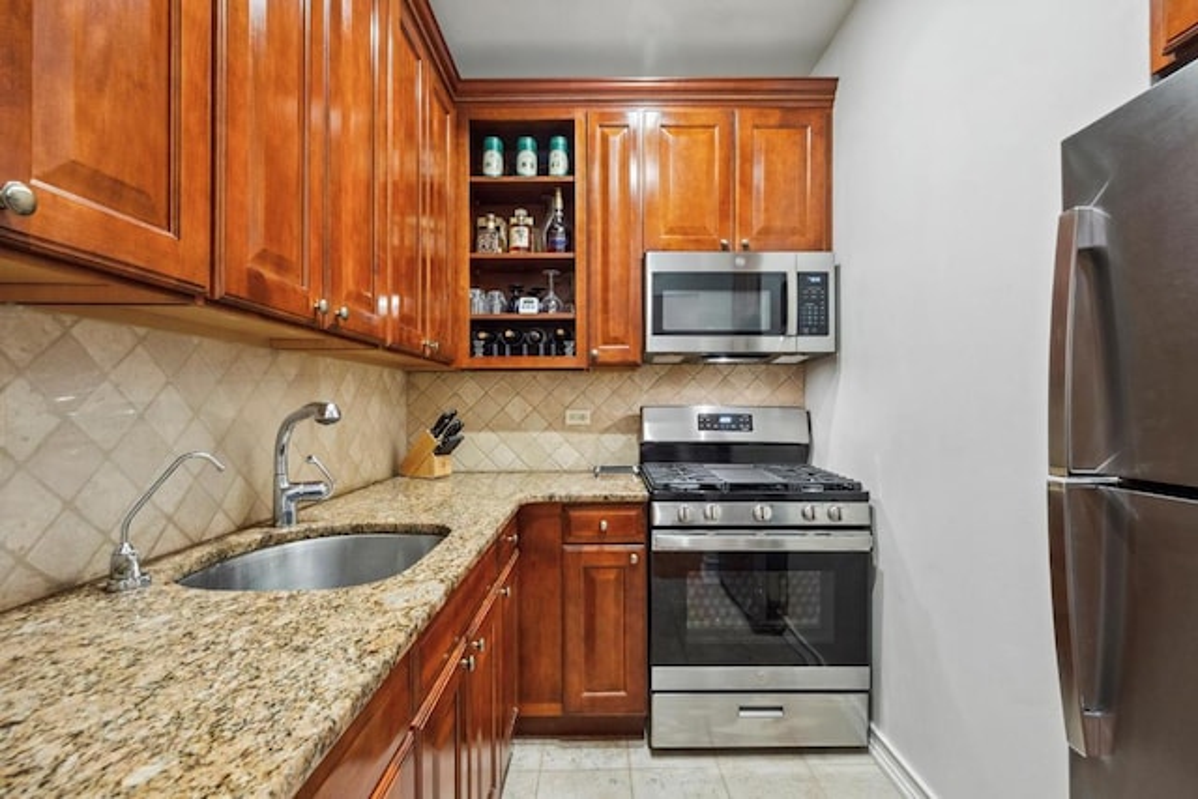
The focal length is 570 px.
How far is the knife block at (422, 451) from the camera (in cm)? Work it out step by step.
Endpoints: (400, 463), (452, 463)
Real size ≈ 22.6 cm
Size in pixels = 452 - 400 = 52 px
Depth = focal length · real size / size in pixels = 570 · 22.6 / 52 = 247.7 cm
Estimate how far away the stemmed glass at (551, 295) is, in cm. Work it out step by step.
Endpoints: (550, 269), (552, 313)
Real size ≈ 19.9 cm
Size in pixels = √((552 - 550)² + (313 - 269)²) = 44 px
Depth = focal length · real size / size in pixels = 570 · 19.9 / 44 = 257.8 cm
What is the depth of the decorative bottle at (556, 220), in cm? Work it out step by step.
Endpoints: (555, 188), (561, 252)
Real size ≈ 28.3 cm
Size in pixels = √((561 - 555)² + (252 - 188)²) = 64 px
Depth = focal length · real size / size in pixels = 570 · 28.3 / 64 = 252.0 cm
